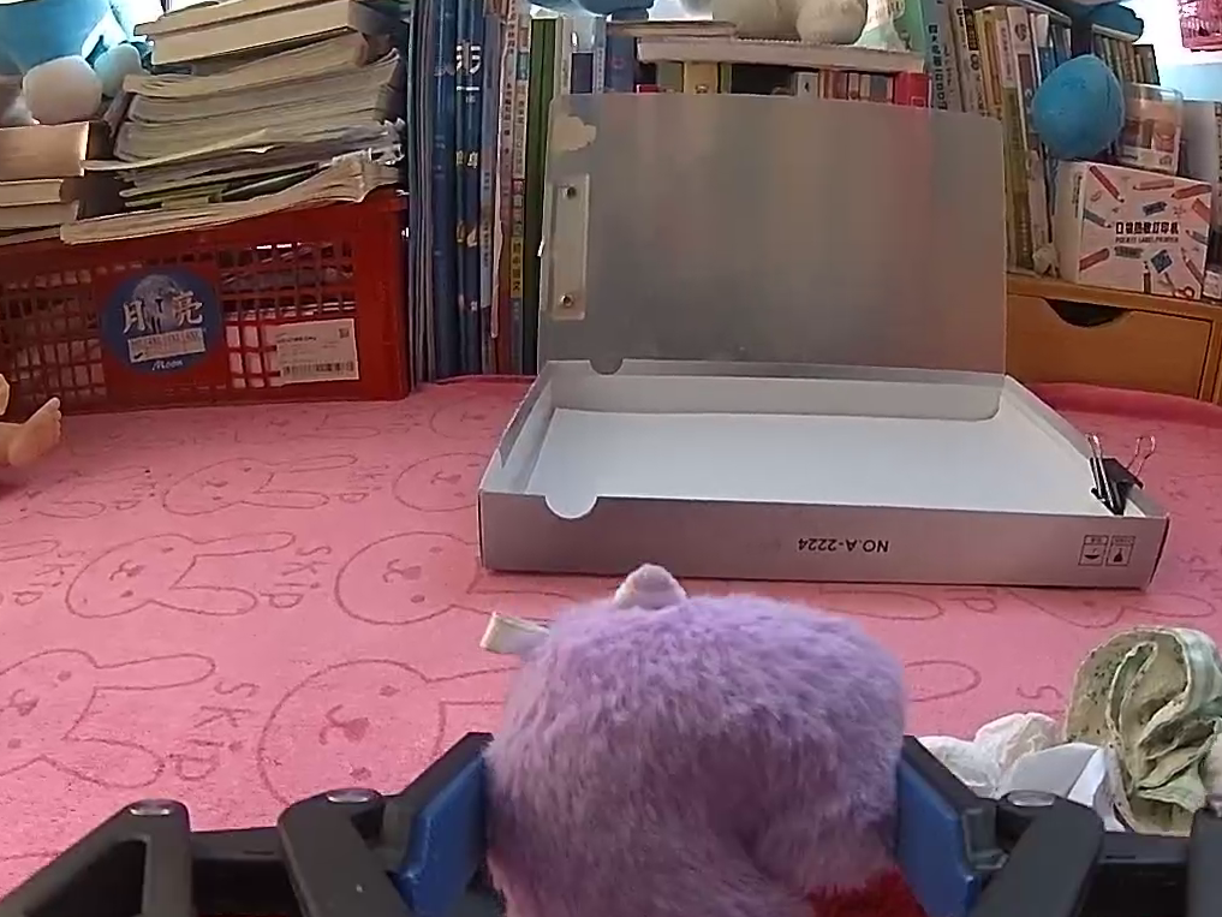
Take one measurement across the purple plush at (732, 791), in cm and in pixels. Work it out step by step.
True span ≈ 6.2 cm
Edges: (488, 766), (894, 809)
Apparent span = √((894 − 488)² + (809 − 766)²) = 408 px
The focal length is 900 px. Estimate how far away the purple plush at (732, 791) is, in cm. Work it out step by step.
Depth = focal length × true span / apparent span = 900 × 6.2 / 408 = 13.7 cm
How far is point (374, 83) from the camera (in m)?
0.497
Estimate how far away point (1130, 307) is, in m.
0.610
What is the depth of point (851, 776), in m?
0.129
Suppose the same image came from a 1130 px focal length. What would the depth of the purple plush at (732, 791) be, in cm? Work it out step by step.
Depth = focal length × true span / apparent span = 1130 × 6.2 / 408 = 17.2 cm
